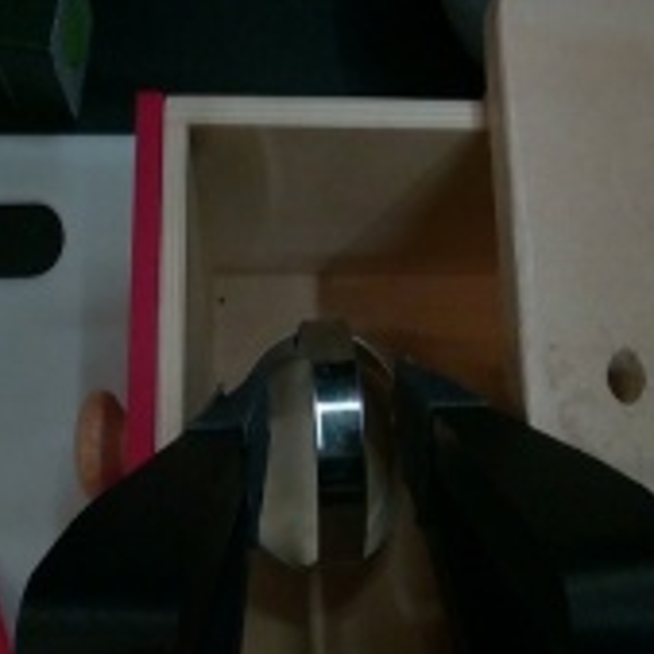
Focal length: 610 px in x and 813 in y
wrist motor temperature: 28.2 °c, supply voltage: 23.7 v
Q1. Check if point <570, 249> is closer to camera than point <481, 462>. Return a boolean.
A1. false

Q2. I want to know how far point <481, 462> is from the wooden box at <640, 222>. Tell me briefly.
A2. Approximately 5.7 cm.

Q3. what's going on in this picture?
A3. a black two-fingered gripper is holding a shiny, silvery object over an open wooden drawer with a red front and a round wooden knob.

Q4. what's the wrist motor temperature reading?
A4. the wrist motor is at 28.2 °c.

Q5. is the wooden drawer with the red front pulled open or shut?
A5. the drawer is pulled open, so you can see inside it.

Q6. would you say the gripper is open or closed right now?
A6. partly closed, around a shiny object

